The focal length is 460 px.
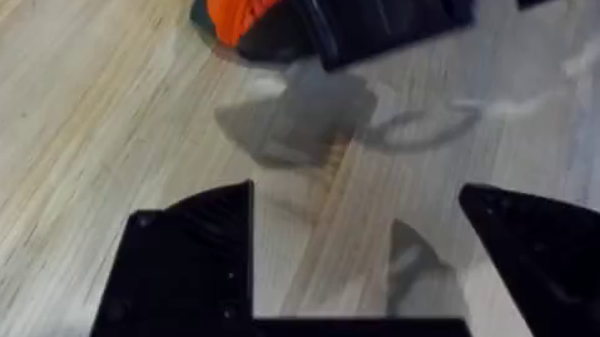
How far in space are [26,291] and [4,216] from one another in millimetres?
42

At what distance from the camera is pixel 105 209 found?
239mm

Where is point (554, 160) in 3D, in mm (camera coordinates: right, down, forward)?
(168, -5, 321)

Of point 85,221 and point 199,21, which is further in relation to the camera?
point 199,21

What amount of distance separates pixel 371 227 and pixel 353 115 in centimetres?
7.4

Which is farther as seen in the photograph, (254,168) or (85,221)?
(254,168)

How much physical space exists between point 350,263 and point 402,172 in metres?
0.069

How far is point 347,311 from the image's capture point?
0.820 feet

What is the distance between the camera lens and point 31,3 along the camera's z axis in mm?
276

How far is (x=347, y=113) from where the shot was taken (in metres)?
0.299

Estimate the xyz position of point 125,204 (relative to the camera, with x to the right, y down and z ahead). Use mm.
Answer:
(-95, 20, 243)

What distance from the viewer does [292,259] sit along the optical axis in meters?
0.254

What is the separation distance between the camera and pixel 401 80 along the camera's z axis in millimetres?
319

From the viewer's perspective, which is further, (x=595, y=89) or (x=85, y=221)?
(x=595, y=89)

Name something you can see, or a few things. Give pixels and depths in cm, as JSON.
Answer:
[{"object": "pale wooden desk", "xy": [46, 178], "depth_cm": 23.8}]

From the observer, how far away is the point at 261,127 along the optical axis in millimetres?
280

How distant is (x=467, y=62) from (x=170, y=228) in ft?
0.871

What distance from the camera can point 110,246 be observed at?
233mm
